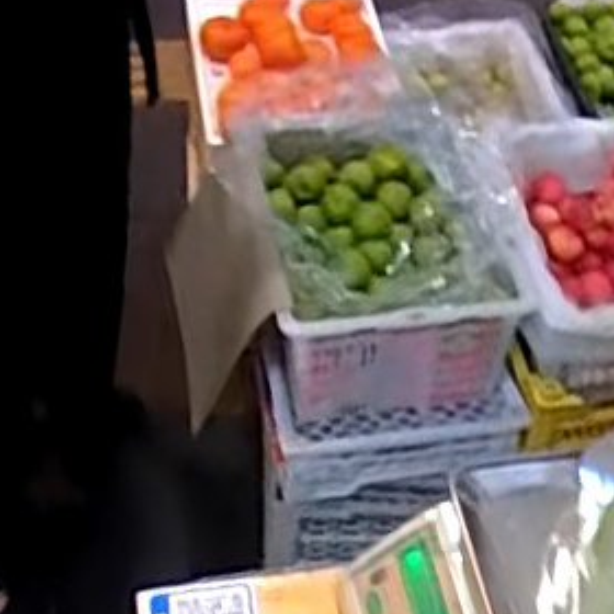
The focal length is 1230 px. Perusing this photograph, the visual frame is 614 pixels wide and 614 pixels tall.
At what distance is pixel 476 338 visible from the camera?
135.5 centimetres

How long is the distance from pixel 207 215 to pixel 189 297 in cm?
10.1

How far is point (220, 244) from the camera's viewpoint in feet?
4.33

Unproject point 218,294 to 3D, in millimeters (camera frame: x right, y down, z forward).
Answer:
(-97, -13, 1352)

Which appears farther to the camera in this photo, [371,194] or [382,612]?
[371,194]

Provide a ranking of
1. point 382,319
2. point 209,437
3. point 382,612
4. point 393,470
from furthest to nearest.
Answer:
point 209,437 > point 393,470 > point 382,319 > point 382,612

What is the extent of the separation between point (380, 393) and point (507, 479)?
0.47 metres

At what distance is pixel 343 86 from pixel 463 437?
0.47 metres

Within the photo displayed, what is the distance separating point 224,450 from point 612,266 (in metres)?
0.73

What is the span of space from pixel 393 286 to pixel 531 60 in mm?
738

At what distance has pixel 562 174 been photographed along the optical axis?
158.5 cm

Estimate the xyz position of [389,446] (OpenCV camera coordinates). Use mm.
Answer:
(97, 163, 1434)

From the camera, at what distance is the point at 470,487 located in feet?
2.98

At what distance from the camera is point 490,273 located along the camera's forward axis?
1.35 meters

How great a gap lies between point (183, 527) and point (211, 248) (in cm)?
78.1

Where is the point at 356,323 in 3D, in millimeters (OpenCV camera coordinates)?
(53, 17, 1313)

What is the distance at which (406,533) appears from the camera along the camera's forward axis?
952mm

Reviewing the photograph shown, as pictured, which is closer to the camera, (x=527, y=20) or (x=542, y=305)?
(x=542, y=305)

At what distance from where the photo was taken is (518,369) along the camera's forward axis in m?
1.41

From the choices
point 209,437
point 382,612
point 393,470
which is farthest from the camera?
point 209,437

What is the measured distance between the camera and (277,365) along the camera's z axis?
58.82 inches

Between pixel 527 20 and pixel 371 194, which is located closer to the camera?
pixel 371 194

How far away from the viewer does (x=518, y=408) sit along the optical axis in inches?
56.63
